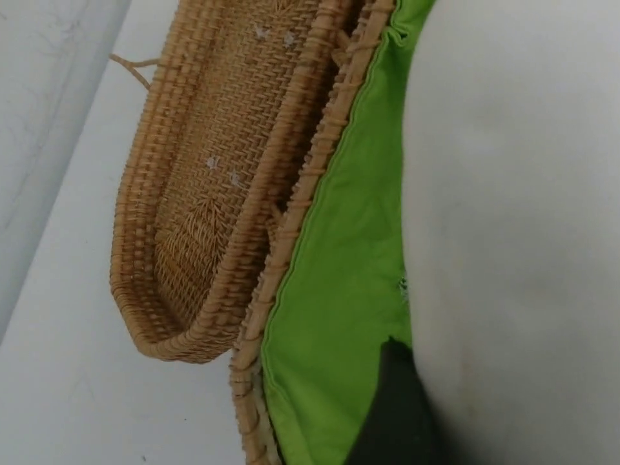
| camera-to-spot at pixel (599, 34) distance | 8 cm. |
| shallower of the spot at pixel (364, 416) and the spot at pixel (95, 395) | The spot at pixel (364, 416). |
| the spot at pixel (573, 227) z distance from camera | 8 cm. |
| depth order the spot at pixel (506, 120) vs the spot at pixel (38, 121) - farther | The spot at pixel (38, 121). |
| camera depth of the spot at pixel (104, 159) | 46 cm. |
